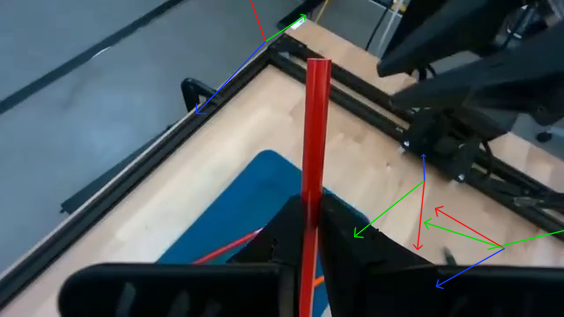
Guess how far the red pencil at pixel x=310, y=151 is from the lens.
9.6 cm
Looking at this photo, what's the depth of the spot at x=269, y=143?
49.5 cm
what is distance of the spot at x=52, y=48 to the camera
158.5 cm
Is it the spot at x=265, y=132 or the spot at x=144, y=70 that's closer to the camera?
the spot at x=265, y=132
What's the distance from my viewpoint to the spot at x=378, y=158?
50.9 cm
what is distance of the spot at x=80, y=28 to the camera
168.3 cm
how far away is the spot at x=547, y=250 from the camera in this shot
46.5 cm
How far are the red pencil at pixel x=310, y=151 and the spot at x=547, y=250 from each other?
58.1 cm
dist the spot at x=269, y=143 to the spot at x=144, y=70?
142.8 cm
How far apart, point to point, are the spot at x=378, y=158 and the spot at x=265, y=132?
20.6 cm
